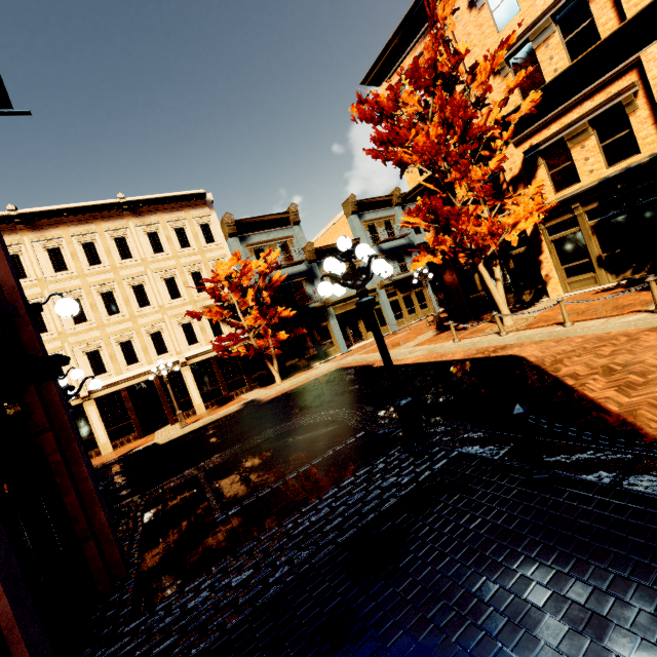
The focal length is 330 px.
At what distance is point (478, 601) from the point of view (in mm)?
2609

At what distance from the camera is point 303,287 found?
2408 centimetres

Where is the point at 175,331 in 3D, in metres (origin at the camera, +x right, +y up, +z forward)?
(-9.38, -0.16, 20.08)

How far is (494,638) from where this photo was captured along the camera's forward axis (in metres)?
2.33

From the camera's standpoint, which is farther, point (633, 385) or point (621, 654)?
point (633, 385)

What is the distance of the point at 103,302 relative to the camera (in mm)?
18609

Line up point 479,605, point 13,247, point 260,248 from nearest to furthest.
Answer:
point 479,605, point 13,247, point 260,248

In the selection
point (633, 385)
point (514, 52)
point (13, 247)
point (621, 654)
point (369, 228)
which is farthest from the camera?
point (369, 228)

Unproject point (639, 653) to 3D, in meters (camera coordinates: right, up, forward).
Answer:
(1.86, -1.94, 1.97)

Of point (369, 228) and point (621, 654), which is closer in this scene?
point (621, 654)

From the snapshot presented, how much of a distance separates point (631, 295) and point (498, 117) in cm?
770

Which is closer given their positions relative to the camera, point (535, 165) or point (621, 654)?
point (621, 654)

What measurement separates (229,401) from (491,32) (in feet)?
73.6

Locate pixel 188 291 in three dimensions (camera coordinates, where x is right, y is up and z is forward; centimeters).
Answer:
(-878, 235, 2059)

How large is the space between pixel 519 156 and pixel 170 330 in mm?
20139

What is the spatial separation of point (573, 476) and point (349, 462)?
11.1 feet

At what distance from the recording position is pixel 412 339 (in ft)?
60.6

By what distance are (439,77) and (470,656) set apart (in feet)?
47.8

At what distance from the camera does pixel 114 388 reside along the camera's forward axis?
1809cm

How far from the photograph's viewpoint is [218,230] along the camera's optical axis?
22.2m

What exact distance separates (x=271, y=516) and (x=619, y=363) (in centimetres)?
680

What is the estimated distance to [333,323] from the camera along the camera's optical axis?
24.2 m

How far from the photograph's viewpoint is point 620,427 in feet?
14.1
